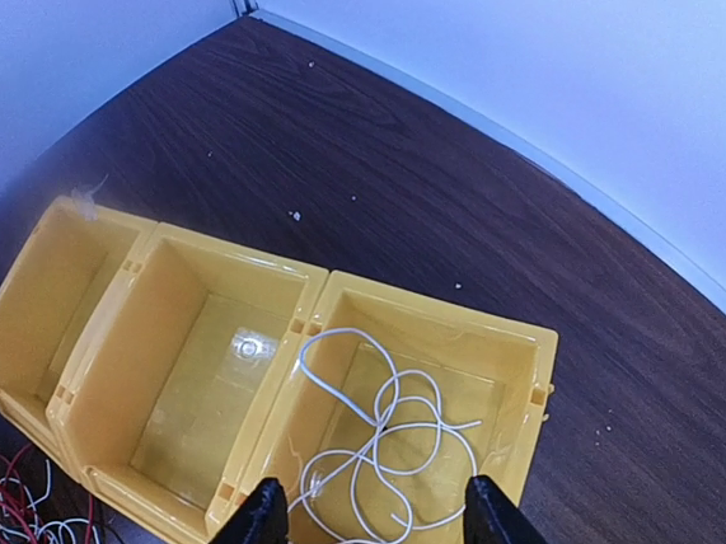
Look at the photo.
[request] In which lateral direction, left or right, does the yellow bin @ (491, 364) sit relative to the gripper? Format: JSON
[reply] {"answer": "right"}
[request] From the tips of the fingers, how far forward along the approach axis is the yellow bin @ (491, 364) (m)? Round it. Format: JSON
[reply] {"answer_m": 0.13}
